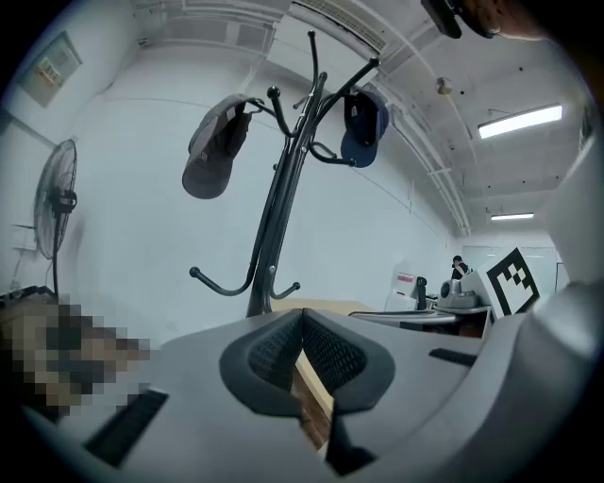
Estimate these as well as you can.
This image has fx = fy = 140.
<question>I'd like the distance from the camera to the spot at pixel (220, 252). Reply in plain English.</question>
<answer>I'd estimate 95.8 centimetres.</answer>
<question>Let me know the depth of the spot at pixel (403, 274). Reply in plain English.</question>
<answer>Close to 162.5 centimetres.</answer>
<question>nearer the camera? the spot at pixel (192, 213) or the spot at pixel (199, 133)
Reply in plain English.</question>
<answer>The spot at pixel (199, 133) is nearer the lens.</answer>
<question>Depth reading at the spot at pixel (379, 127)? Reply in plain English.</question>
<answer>Approximately 29.0 centimetres.</answer>
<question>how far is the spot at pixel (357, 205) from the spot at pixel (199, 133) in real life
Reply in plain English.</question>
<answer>About 147.9 centimetres apart.</answer>
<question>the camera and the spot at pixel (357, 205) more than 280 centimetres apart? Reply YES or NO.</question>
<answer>NO.</answer>
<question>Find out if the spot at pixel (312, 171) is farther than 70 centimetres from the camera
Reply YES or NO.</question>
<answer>YES.</answer>
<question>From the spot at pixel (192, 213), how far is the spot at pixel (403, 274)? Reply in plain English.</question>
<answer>Close to 233.6 centimetres.</answer>
